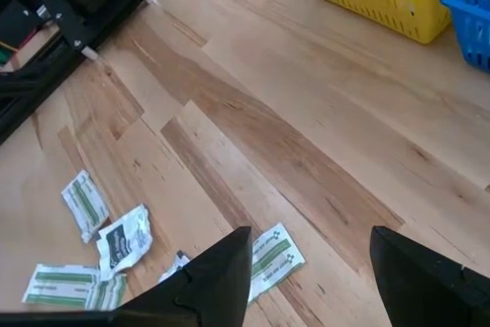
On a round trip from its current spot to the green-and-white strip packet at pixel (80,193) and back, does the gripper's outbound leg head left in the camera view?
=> yes
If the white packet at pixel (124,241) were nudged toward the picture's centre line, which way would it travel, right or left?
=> right
